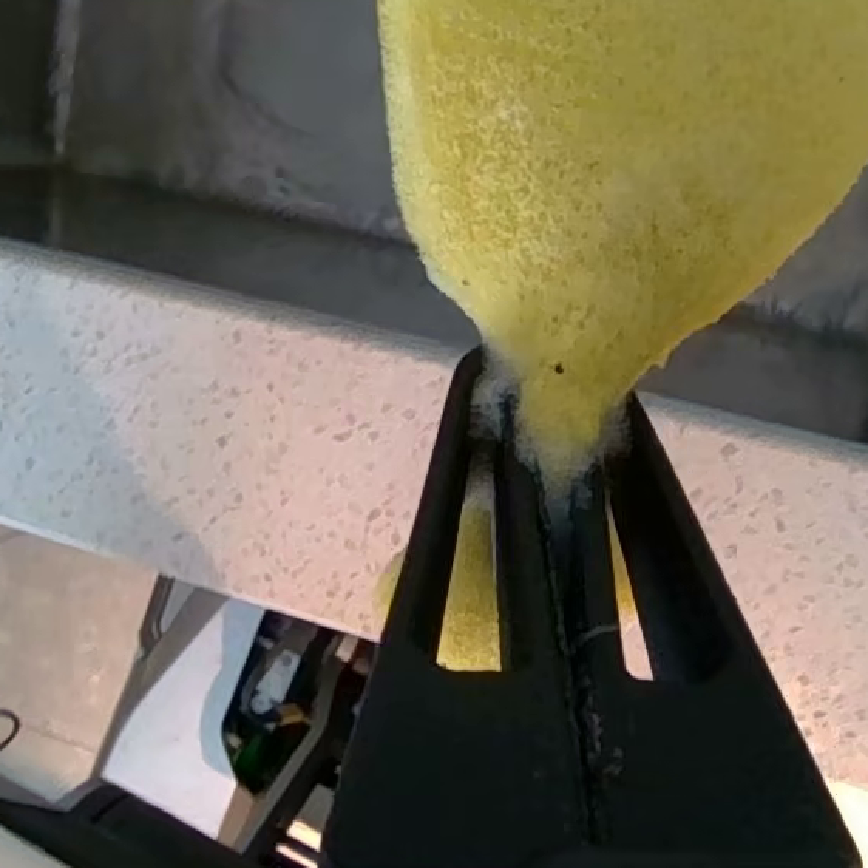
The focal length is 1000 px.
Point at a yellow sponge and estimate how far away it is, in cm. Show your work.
Position in the image: (649, 13)
Opposite edges: (394, 167), (862, 167)
Size in the image = 862 − 394 = 468 px
Actual size ≈ 4.7 cm
Depth = focal length × actual size ÷ size in the image = 1000 × 4.7 ÷ 468 = 10.0 cm
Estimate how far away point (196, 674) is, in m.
1.135
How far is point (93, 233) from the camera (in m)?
0.403
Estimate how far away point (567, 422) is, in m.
0.101
